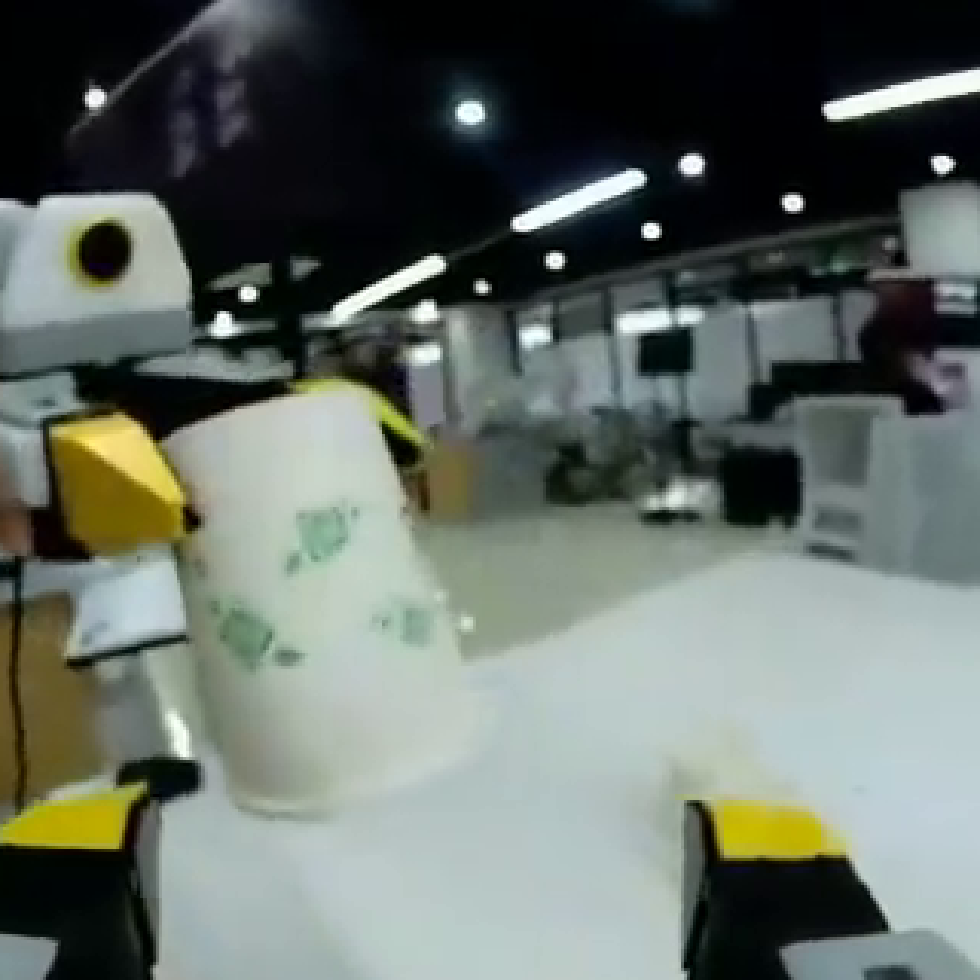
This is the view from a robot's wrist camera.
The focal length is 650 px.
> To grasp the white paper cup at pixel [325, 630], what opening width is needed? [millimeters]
53 millimeters
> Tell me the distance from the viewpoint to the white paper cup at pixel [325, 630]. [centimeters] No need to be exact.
12 centimeters
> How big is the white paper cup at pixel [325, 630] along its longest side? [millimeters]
82 millimeters
